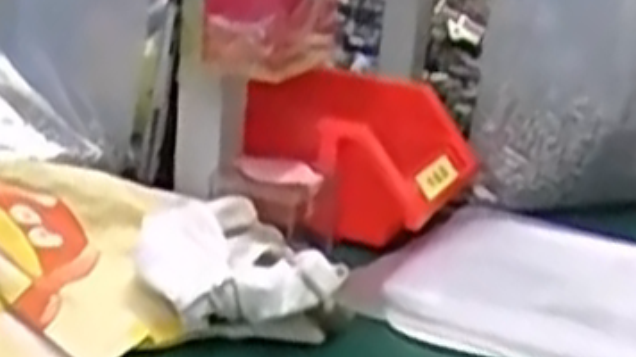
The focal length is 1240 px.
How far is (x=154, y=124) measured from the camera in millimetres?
751

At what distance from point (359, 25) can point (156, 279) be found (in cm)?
50.0

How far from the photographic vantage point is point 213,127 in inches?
28.20

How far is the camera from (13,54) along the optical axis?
0.71 meters

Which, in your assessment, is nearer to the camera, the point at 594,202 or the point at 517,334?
the point at 517,334

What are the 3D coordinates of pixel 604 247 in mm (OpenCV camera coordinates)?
(164, 39, 709)

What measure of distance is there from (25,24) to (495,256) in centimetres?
29.6

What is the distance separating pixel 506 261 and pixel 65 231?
0.24 m

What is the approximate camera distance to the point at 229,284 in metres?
0.61

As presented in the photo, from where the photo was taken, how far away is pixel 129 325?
609mm

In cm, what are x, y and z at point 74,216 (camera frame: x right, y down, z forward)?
(-13.3, 2.1, 67.9)

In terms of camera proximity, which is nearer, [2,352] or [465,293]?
[2,352]

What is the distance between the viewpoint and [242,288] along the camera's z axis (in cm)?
61.5

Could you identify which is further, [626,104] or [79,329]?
[626,104]

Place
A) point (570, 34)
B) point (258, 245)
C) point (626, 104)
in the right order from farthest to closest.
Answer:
point (570, 34) → point (626, 104) → point (258, 245)

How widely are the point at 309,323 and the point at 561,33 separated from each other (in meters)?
0.45

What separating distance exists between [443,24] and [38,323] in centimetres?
55.2

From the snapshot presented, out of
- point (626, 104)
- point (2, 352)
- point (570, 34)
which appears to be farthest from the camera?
point (570, 34)

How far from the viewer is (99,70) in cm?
70.4

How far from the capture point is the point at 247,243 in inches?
25.98

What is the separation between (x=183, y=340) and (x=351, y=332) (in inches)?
3.35

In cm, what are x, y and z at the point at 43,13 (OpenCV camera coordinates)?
(-15.4, -9.3, 69.6)

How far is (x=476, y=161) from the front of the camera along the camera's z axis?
2.776 ft
